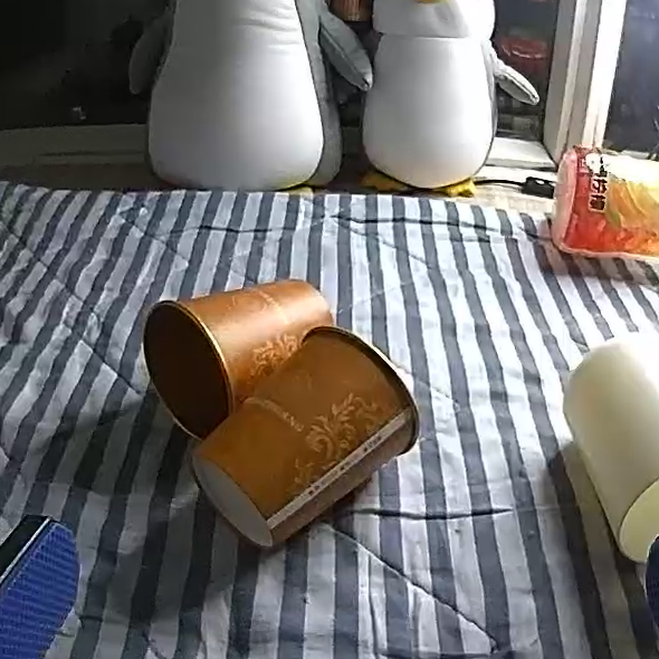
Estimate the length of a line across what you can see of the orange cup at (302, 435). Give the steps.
Actual size ≈ 6.0 cm
Edge pixels: (256, 390), (356, 488)
Size in the image = √((356 - 256)² + (488 - 390)²) = 140 px
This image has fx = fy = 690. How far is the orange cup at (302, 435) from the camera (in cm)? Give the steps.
Depth = focal length · actual size / size in the image = 690 · 6.0 / 140 = 29.6 cm
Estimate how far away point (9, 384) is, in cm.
37.0
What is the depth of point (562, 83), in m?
0.653
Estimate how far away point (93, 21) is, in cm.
64.9
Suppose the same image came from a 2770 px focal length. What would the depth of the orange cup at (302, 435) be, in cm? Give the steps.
Depth = focal length · actual size / size in the image = 2770 · 6.0 / 140 = 118.7 cm
